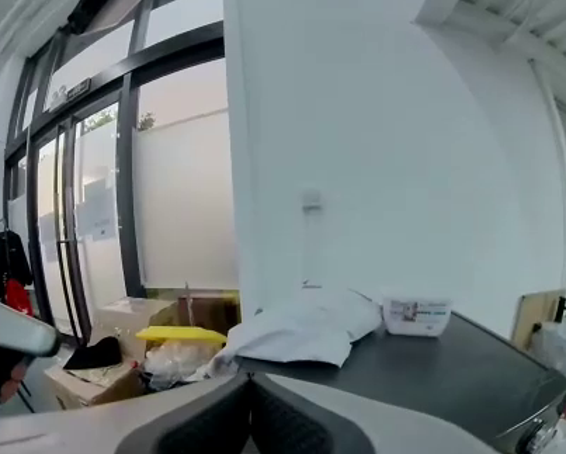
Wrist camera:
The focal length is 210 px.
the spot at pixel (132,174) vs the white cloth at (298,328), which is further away the spot at pixel (132,174)
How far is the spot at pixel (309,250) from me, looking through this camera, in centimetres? 99.2 cm
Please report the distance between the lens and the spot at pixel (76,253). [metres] 1.359 m
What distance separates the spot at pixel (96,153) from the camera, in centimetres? 139.4 cm
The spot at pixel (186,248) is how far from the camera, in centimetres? 133.3 cm
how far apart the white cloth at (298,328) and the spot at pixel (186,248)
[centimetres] 120.9 cm
